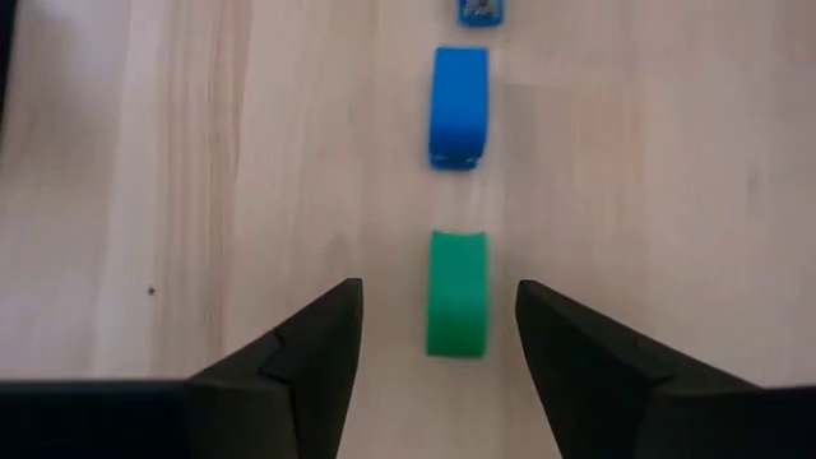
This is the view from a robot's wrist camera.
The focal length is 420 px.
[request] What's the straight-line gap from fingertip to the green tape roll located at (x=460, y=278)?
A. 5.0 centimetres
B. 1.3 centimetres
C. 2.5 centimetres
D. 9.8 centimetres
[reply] B
